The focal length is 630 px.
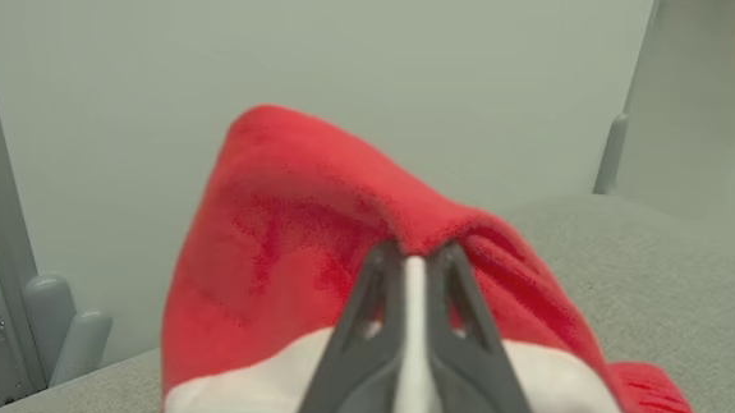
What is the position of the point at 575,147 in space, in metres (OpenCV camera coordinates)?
(0.361, -0.102, 1.069)

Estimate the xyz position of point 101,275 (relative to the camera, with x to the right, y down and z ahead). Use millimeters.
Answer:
(-269, 70, 644)

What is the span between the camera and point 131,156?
609mm

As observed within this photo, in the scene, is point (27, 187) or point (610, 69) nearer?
point (27, 187)

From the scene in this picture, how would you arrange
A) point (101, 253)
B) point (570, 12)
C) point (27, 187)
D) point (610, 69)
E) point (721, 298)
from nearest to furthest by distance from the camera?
point (721, 298), point (27, 187), point (101, 253), point (570, 12), point (610, 69)

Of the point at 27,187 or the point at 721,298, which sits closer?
the point at 721,298

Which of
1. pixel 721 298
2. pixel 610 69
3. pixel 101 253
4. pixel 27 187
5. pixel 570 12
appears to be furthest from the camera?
pixel 610 69

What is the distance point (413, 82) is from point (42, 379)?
530 millimetres

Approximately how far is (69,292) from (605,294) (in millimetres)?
504

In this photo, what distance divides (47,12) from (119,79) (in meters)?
0.08

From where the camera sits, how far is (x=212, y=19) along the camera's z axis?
1.969ft

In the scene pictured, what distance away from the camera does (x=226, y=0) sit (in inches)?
23.69

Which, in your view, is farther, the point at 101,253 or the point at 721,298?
the point at 101,253

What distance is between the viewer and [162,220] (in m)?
0.66

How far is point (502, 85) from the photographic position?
2.905 ft

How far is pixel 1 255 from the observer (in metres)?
0.57

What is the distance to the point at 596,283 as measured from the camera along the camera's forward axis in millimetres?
434

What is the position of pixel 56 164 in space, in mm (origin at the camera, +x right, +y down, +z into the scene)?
(-278, -38, 572)

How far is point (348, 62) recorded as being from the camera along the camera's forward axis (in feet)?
2.34

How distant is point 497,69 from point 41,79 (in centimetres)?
57.0

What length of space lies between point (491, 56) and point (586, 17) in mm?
200

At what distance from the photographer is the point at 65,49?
53.6 cm

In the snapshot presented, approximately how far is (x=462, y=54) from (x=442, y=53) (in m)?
0.03
